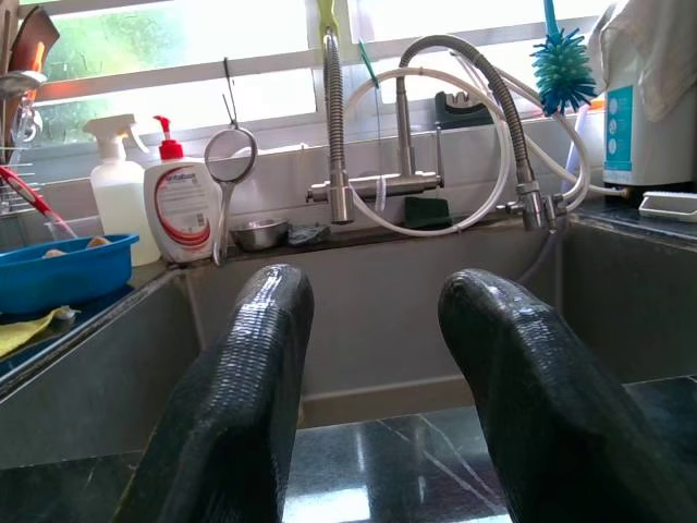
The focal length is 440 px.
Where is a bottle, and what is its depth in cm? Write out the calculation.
Location: (117, 177)
Edges: (95, 195), (142, 188)
Size in pixels = √((142 - 95)² + (195 - 188)²) = 48 px
Actual size ≈ 6.5 cm
Distance from the camera = focal length × actual size / size in pixels = 440 × 6.5 / 48 = 59.6 cm
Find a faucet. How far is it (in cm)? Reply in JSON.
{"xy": [538, 209], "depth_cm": 46.4}
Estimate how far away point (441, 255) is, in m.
0.59
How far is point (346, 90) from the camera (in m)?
0.58
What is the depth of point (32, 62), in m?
0.55
